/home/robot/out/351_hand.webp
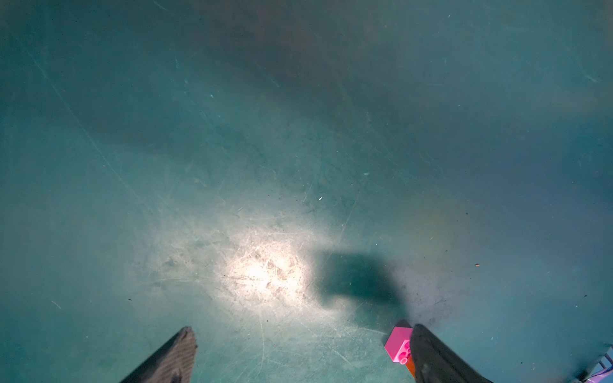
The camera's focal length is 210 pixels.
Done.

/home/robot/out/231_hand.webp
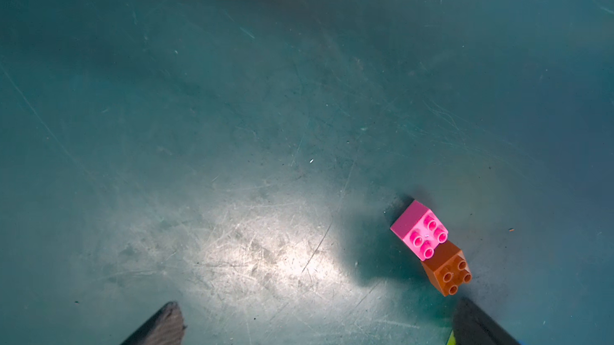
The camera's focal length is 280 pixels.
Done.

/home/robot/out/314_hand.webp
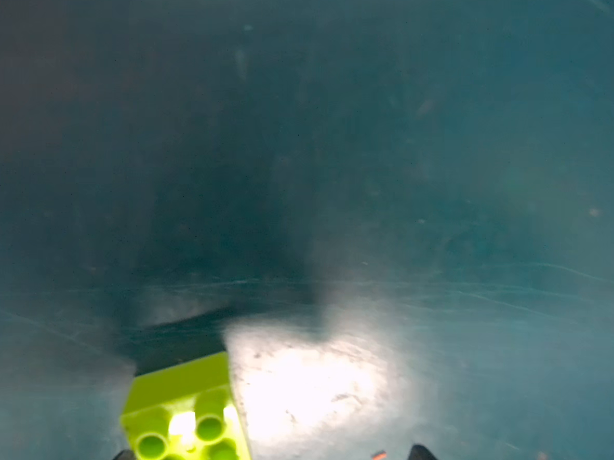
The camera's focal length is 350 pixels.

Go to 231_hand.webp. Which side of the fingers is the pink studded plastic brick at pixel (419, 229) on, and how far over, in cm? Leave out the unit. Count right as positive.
+8.0
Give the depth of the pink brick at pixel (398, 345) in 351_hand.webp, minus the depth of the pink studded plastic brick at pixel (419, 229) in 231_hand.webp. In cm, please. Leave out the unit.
3.5
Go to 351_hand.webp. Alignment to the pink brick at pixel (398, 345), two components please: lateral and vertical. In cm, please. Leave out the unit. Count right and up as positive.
+11.3, -17.6
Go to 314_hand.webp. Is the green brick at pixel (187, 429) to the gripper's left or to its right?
left
